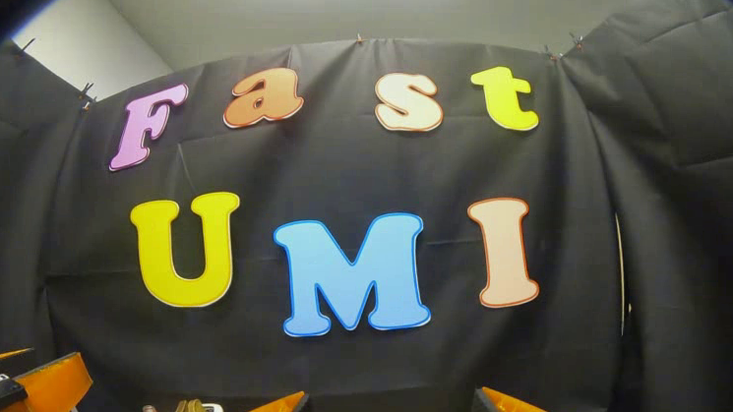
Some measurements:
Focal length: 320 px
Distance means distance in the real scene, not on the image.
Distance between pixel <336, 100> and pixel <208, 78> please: 46.3 centimetres
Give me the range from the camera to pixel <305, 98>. 87.6 centimetres
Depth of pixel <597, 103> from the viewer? 82.3 centimetres
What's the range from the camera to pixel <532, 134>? 84.9 centimetres
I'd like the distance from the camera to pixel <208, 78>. 87.5 centimetres
